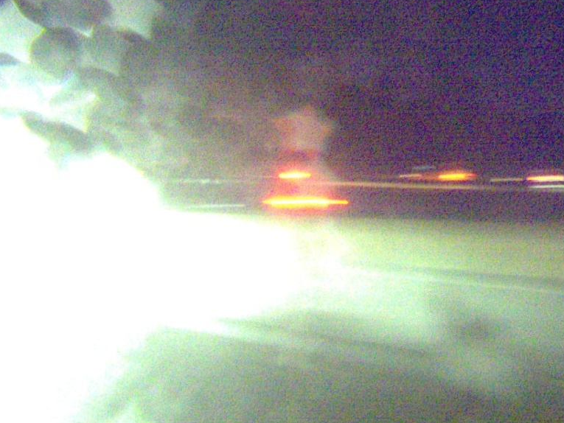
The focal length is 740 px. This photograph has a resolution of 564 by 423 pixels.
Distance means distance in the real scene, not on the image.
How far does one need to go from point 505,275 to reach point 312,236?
4.45 m

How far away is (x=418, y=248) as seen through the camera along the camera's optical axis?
12593mm

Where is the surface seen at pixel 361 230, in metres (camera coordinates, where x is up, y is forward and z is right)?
(-0.34, 13.59, 1.48)

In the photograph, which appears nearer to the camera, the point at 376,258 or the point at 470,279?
the point at 470,279

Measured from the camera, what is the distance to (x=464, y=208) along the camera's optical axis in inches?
578

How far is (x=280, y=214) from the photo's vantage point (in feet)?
61.7

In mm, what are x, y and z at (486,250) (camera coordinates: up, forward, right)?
(-612, 11596, 3283)

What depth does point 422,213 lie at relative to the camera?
15.5 m

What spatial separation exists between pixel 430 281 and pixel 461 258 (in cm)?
76

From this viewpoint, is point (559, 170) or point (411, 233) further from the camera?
point (559, 170)

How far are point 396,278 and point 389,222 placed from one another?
4.97ft

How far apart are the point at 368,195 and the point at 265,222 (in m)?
11.1

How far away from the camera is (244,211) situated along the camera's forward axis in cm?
1980

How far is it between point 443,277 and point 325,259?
10.7 ft

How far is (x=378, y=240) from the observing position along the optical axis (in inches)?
522

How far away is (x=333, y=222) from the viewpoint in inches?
555

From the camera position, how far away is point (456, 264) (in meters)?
11.9

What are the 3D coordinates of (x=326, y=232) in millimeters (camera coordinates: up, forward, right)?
(-394, 14257, 889)

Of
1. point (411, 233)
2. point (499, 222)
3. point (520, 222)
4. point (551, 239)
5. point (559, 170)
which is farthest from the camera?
point (559, 170)

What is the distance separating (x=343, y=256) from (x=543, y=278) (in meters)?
3.99

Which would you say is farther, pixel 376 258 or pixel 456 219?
pixel 456 219

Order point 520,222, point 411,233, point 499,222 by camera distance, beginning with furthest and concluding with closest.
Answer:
point 520,222
point 411,233
point 499,222

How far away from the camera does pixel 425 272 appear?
39.0 feet
